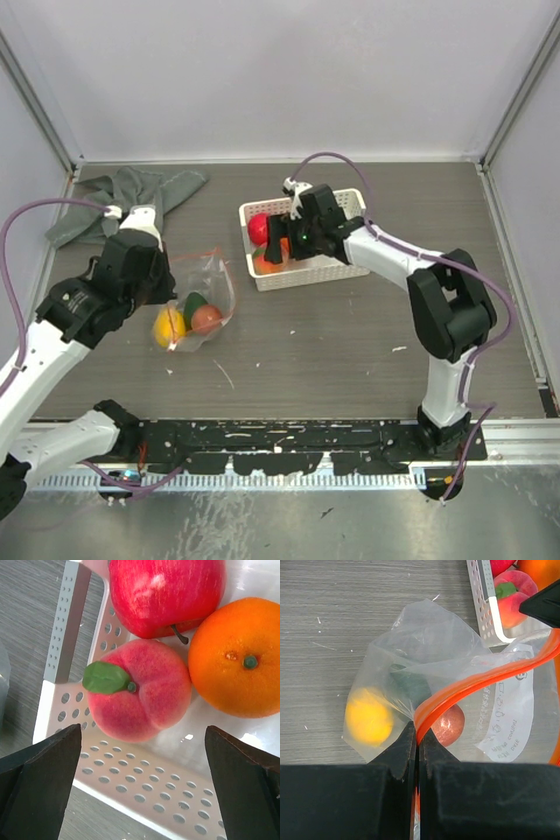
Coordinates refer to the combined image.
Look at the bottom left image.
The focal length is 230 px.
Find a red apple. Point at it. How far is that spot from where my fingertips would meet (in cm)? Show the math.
Where the fingertips would meet: at (142, 730), depth: about 14.9 cm
Red apple: at (163, 592), depth: about 13.2 cm
Forward = object depth - fingertip depth = 13.2 - 14.9 = -1.7 cm
Right of the fingertips: about 1.3 cm
Down from the fingertips: about -8.2 cm
Straight-line distance = sqrt(forward^2 + right^2 + down^2) = sqrt((-1.7)^2 + 1.3^2 + (-8.2)^2) = 8.5 cm
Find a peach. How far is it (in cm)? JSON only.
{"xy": [143, 697], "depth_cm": 15.4}
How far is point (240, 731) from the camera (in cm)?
19.4
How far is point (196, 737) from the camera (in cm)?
20.8
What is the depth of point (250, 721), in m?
0.190
